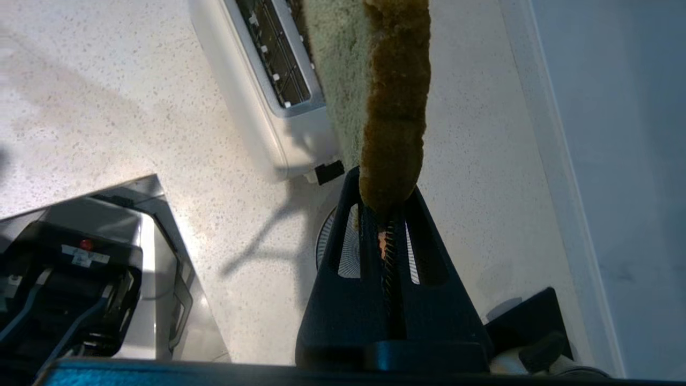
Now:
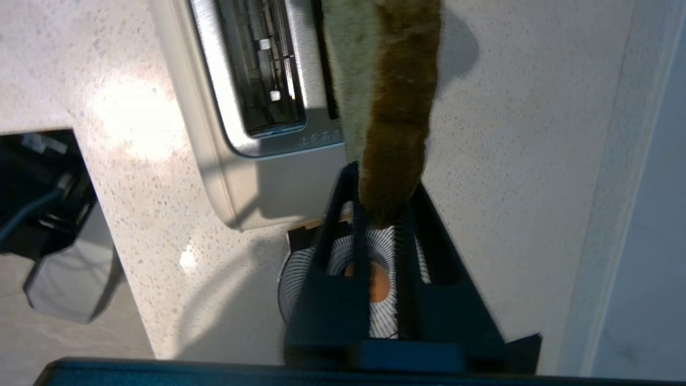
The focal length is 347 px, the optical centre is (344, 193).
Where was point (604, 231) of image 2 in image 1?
[560, 181]
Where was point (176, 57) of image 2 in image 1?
[241, 72]
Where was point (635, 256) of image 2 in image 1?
[590, 190]
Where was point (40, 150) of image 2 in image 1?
[87, 264]
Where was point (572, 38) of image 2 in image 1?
[471, 51]
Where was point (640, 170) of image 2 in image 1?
[560, 125]
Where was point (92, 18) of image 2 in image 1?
[165, 101]
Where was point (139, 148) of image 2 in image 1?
[200, 179]
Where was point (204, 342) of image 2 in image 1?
[267, 336]
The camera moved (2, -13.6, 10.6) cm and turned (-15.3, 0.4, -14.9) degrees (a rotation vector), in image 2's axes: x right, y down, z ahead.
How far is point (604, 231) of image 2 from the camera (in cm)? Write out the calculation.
In image 1: (560, 181)
Lens distortion: small
Corrected for the turn = (560, 181) rotated by (15.3, -0.4, 14.9) degrees = (570, 145)
Parallax in y = 145 - 231 = -86 px
Pixels from centre = 145 - 193 = -48 px
Depth = (focal length · move down - pixels from centre · move ahead) / parallax = (347 · (-13.6) - (-48) · 10.6) / (-86) = (-4719.2 - (-508.8)) / (-86) = -4210.4 / (-86) = 49.0 cm
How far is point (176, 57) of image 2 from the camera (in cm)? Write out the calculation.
In image 1: (241, 72)
Lens distortion: small
Corrected for the turn = (241, 72) rotated by (15.3, -0.4, 14.9) degrees = (275, -73)
Parallax in y = -73 - 57 = -130 px
Pixels from centre = -73 - 193 = -266 px
Depth = (focal length · move down - pixels from centre · move ahead) / parallax = (347 · (-13.6) - (-266) · 10.6) / (-130) = (-4719.2 - (-2819.6)) / (-130) = -1899.6 / (-130) = 14.6 cm
